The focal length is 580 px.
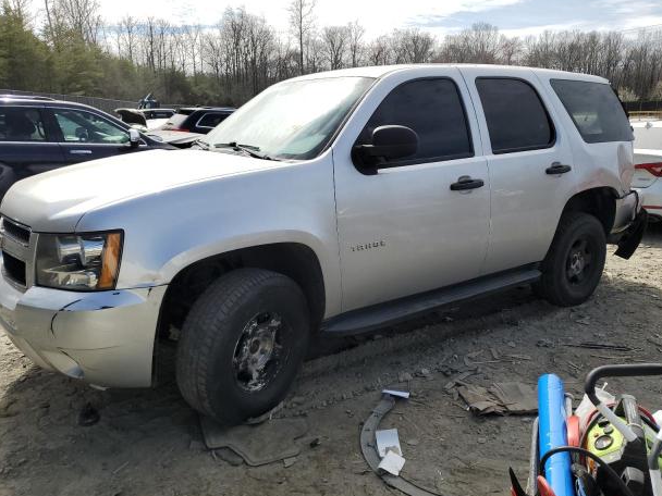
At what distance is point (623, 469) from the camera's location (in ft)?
6.05

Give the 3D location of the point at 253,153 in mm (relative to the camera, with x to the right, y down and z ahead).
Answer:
(-468, -566, 3498)

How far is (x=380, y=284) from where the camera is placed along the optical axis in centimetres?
358

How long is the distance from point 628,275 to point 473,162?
3.36 metres

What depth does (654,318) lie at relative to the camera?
5.01 meters

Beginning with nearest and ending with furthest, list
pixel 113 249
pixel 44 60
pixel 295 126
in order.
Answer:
pixel 113 249 < pixel 295 126 < pixel 44 60

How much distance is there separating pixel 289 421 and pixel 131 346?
103 centimetres

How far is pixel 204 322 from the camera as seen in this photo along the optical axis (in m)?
2.83

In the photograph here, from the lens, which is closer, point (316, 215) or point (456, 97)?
point (316, 215)

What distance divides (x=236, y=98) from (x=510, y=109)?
71.0 meters

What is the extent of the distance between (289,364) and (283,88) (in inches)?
82.3

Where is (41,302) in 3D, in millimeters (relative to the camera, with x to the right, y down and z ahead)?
(-1308, 249, 2626)

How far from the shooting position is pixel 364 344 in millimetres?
4255

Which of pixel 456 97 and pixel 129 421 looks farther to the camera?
pixel 456 97

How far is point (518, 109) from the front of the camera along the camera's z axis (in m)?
4.45

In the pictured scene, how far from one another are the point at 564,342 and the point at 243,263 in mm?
2656

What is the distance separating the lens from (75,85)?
51652 mm

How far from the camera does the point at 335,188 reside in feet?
10.7

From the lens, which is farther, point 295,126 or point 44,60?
point 44,60

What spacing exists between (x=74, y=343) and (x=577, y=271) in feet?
13.8

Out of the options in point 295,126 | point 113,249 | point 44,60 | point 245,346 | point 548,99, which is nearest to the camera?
point 113,249

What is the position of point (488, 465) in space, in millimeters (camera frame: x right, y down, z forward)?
(791, 1092, 2923)

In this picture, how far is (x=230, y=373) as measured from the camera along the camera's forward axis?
2928mm
